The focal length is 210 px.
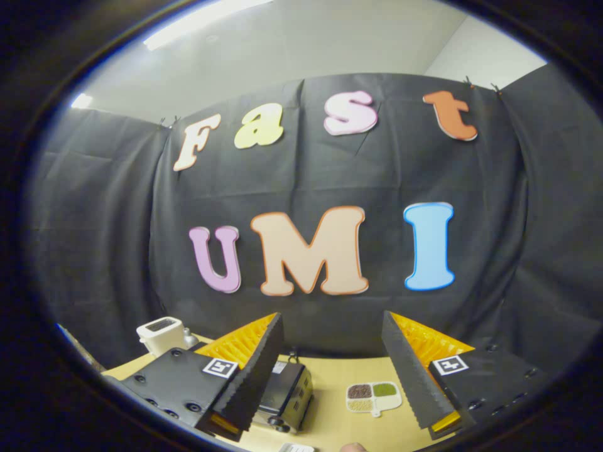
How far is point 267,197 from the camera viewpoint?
27.66 inches

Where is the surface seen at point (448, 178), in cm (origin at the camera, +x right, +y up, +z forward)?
(45.9, 18.3, 51.8)

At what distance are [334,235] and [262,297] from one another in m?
0.379

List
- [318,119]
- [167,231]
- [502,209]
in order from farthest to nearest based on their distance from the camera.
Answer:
[167,231] → [318,119] → [502,209]

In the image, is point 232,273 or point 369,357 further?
point 232,273

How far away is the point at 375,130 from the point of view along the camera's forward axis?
0.601m

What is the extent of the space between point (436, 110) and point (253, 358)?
35.23 inches

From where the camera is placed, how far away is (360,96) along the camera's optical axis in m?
0.630

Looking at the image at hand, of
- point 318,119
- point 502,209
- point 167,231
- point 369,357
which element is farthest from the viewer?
point 167,231

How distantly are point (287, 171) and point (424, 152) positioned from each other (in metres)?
0.466

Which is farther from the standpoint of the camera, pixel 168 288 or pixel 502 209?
pixel 168 288

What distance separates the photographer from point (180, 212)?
33.75 inches

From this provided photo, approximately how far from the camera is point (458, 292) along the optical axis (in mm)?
480

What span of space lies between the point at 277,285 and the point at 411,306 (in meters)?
0.452

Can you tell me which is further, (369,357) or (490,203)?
(369,357)

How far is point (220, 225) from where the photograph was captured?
76.8 cm

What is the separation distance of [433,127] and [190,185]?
1.027 m

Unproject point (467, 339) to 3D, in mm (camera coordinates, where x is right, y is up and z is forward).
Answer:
(572, -472, 441)

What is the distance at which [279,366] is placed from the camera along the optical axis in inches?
15.64

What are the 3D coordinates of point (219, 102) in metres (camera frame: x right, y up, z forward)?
(-0.486, 0.767, 0.865)

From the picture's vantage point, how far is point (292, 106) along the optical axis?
0.714 meters

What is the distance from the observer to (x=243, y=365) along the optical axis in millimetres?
74

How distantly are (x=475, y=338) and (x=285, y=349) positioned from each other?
74.9cm
